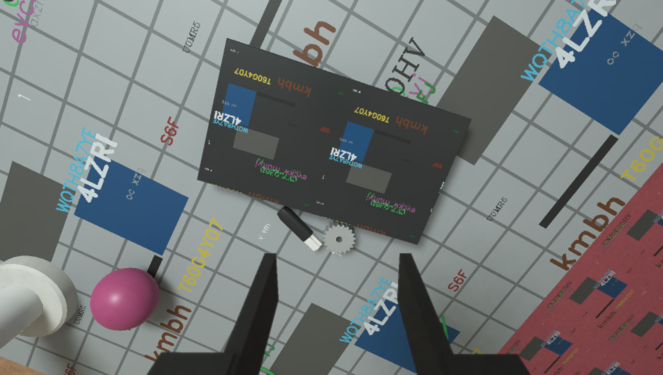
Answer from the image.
Q: How far left or right should I steer the arm to line up with the box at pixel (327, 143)?
A: Left by 0.8 centimeters
Q: Does the ball appear on the right-hand side relative to the gripper?
A: No
Q: In which direction and by how much should the end effector translate sideways to align with the gear?
A: Right by 0.2 centimeters
Q: Is the target, the plug, left or right of where the fingers are?
A: Left
Q: How far should I advance the hand so its fingertips are level with the plug?
A: 23.4 centimeters
Q: Given the gripper's current pointing direction, how far ahead of the fingertips is the box?
A: 21.5 centimeters
